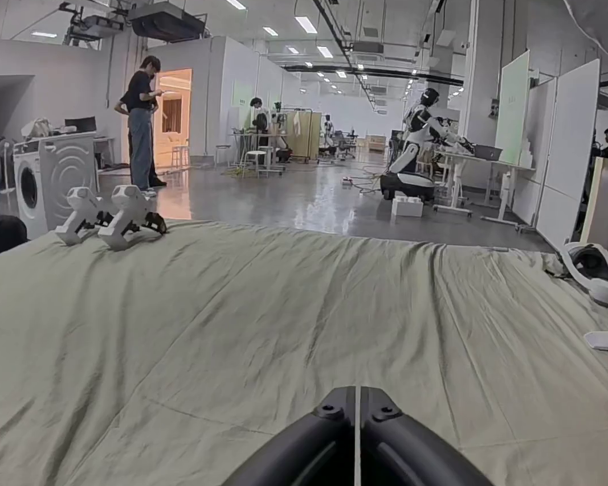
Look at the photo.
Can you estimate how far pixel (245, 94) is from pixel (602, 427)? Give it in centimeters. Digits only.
804.0

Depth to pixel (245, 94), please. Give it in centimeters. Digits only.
713.2

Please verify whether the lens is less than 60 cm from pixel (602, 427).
Yes

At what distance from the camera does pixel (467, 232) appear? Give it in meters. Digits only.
2.966

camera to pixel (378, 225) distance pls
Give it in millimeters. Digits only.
3083

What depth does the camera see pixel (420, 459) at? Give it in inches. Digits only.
2.4

